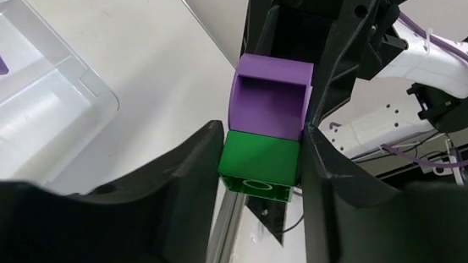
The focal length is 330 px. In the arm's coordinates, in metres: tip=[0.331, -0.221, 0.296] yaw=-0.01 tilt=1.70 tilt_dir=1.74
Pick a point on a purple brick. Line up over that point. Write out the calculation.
Purple brick: pixel (269, 97)
Where the gripper would land: (257, 130)
Error right in the image ≈ -0.008 m (measured in the arm's xy plane; from this camera angle, the point appears right of the landing spot)
Error up in the image ≈ 0.005 m
Image right, in the arm's axes = (cos(yaw), sin(yaw)) = (cos(-0.01), sin(-0.01)) = (1.000, -0.010)
Image up, in the arm's axes = (-sin(yaw), cos(yaw)) = (0.010, 1.000)
Move = error right * image right + error up * image up = -0.008 * (1.000, -0.010) + 0.005 * (0.010, 1.000) = (-0.008, 0.005) m
New position = tip + move = (0.331, -0.221) + (-0.008, 0.005) = (0.323, -0.216) m
Length of the move = sqrt((-0.008)^2 + 0.005^2) = 0.009 m
Lined up before the move (within 0.02 m)? 0.009 < 0.02, so yes
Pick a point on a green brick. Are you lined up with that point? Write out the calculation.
Green brick: pixel (258, 162)
Where the gripper would land: (257, 130)
Error right in the image ≈ 0.002 m
Error up in the image ≈ -0.018 m
Image right, in the arm's axes = (cos(yaw), sin(yaw)) = (cos(-0.01), sin(-0.01)) = (1.000, -0.010)
Image up, in the arm's axes = (-sin(yaw), cos(yaw)) = (0.010, 1.000)
Move = error right * image right + error up * image up = 0.002 * (1.000, -0.010) + (-0.018) * (0.010, 1.000) = (0.002, -0.018) m
New position = tip + move = (0.331, -0.221) + (0.002, -0.018) = (0.333, -0.239) m
Length of the move = sqrt(0.002^2 + (-0.018)^2) = 0.018 m
Lined up (within 0.02 m)? 0.018 < 0.02, so yes
